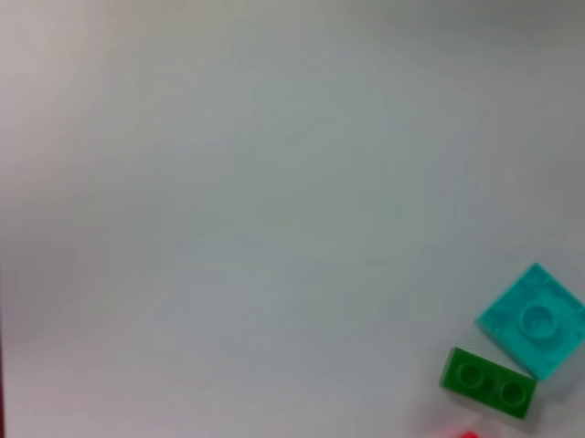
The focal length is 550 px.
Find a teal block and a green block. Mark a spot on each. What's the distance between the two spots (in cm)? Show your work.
Teal block: pixel (532, 319), depth ~ 21.5 cm
Green block: pixel (486, 384), depth ~ 21.0 cm
Offset in the image plane ~ 3.0 cm
Depth offset = 21.5 - 21.0 = 0.5 cm
Total distance = sqrt(offset in the image plane**2 + depth offset**2) = sqrt(3.0**2 + 0.5**2) = 3.0 cm
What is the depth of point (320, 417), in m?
0.222
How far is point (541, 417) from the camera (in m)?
0.215
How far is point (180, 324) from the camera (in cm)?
23.7
